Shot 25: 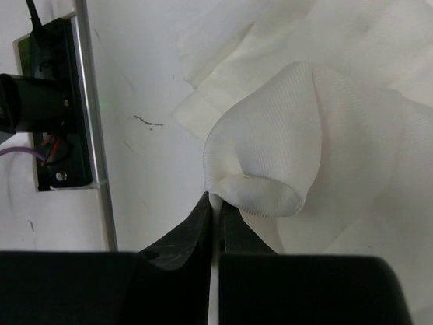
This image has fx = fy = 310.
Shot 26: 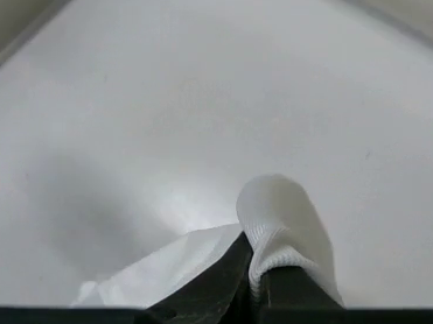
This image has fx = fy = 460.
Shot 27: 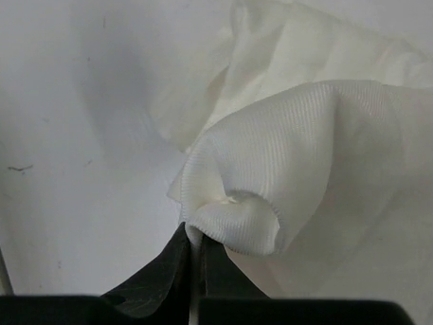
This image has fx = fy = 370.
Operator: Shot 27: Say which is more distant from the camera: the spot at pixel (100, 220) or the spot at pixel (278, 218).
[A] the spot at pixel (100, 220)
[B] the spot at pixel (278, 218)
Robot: A
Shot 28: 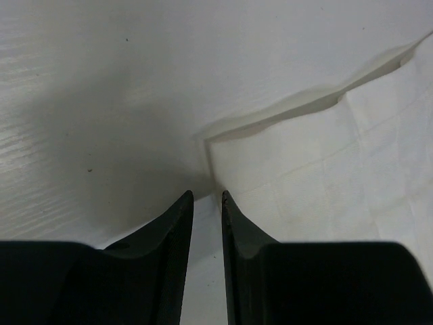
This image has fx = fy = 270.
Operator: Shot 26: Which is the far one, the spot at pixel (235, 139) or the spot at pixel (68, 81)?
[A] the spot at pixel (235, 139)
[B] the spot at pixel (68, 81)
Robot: B
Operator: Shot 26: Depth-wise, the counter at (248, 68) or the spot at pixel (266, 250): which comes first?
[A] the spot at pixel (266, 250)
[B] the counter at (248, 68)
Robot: A
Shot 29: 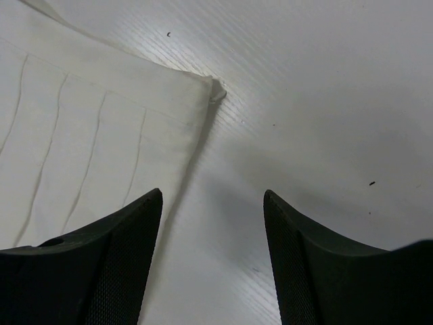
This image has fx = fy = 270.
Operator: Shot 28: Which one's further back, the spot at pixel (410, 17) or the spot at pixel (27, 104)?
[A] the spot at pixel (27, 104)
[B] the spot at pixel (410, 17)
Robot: B
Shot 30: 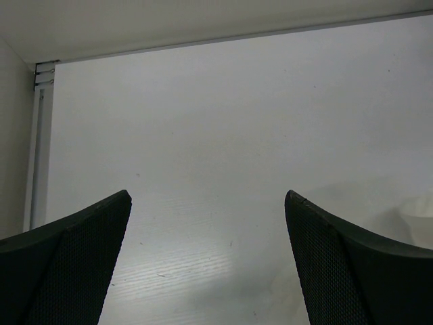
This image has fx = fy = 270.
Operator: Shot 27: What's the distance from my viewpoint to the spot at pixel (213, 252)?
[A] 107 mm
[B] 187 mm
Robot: A
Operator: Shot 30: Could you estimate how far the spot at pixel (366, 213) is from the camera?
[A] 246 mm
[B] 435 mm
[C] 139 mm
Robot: B
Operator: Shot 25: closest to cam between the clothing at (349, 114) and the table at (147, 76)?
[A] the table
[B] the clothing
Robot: B
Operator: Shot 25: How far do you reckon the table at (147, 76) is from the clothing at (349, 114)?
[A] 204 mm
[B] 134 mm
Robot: A
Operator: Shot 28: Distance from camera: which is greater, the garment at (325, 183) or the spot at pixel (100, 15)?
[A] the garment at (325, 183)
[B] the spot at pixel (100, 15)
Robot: A
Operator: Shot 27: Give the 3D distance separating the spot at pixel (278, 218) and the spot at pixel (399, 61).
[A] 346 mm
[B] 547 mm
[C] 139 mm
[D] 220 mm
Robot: D
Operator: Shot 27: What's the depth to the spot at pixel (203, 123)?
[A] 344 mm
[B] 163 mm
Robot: A
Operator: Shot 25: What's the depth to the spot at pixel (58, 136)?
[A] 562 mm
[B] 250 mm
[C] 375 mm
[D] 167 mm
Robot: C
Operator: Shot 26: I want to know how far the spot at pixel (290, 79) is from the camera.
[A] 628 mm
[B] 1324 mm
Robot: A
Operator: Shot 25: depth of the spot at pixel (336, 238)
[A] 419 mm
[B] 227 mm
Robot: B
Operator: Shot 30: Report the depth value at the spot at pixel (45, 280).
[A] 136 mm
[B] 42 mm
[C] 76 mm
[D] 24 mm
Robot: C
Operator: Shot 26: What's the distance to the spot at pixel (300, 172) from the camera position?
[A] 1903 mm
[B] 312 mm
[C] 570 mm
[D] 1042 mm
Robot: C
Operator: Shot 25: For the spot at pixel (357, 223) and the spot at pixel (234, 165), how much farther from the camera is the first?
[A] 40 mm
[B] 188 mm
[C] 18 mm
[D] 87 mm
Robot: D
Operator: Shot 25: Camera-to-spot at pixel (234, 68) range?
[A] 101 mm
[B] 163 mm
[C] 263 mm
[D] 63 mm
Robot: C
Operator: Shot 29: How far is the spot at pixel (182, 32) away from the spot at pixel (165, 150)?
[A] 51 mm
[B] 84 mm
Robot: B
